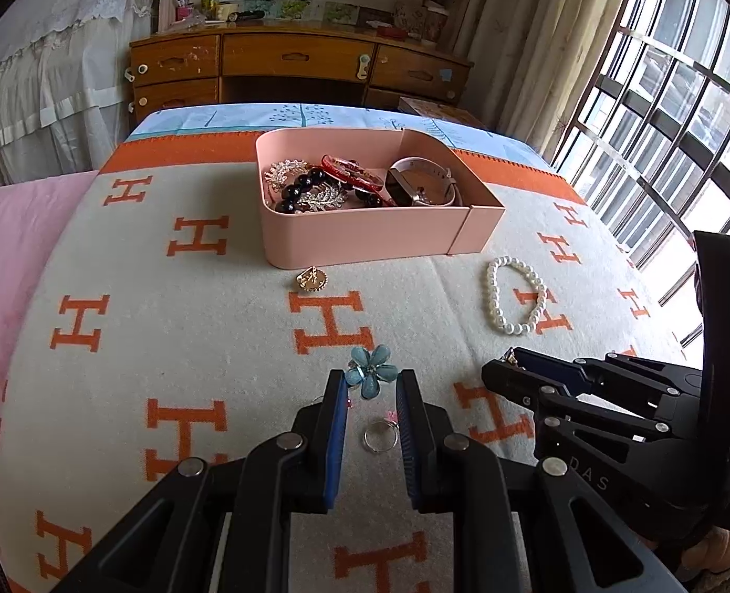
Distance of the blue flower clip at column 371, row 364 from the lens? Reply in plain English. The distance between the lens and the blue flower clip at column 371, row 364 is 13.6 cm.
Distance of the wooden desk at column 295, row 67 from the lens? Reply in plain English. The distance between the lens and the wooden desk at column 295, row 67 is 82.0 cm.
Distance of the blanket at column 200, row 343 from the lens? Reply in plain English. The distance between the lens and the blanket at column 200, row 343 is 16.4 cm.
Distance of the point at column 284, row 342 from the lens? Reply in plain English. The distance between the lens and the point at column 284, row 342 is 17.6 cm.
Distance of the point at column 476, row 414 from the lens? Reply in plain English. The distance between the lens and the point at column 476, row 414 is 17.0 cm.
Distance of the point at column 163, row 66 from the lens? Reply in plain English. The distance between the lens and the point at column 163, row 66 is 69.1 cm.
